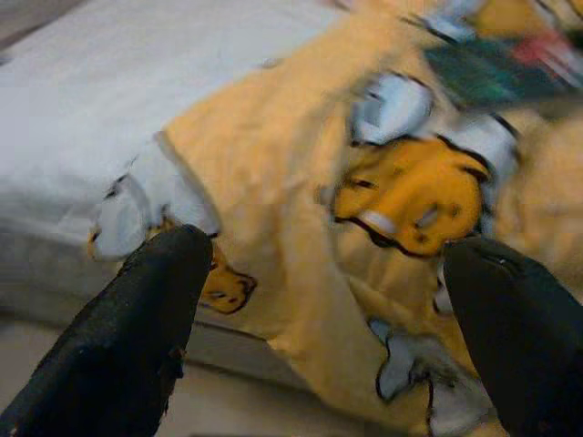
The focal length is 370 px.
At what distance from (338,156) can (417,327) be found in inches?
7.48

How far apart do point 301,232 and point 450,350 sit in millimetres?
192

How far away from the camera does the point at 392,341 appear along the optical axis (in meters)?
0.420

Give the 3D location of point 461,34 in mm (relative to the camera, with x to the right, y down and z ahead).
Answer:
(189, -211, 417)

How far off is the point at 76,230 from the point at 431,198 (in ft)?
1.556

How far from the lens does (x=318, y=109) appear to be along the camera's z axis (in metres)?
0.401

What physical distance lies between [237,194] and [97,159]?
0.253 metres

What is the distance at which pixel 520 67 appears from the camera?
36.3 centimetres

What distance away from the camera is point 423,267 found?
1.083 feet

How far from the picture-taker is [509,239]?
291 millimetres

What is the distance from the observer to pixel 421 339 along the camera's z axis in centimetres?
39.0

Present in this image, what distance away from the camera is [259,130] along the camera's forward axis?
0.423m

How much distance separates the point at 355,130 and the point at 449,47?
152 mm

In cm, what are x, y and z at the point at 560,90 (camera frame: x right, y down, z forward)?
(23.9, -11.7, 33.2)

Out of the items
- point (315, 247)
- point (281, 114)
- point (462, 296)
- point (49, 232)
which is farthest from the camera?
point (49, 232)

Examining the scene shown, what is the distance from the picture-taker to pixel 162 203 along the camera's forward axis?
1.448 ft

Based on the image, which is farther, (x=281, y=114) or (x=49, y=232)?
(x=49, y=232)

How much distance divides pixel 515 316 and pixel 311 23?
656 millimetres

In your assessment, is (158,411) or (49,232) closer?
(158,411)

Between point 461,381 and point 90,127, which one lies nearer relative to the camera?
point 461,381

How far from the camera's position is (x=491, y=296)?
7.8 centimetres

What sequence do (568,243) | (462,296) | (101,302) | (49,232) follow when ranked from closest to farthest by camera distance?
(101,302), (462,296), (568,243), (49,232)

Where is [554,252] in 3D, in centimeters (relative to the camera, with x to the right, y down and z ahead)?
(20.0, 2.5, 28.4)
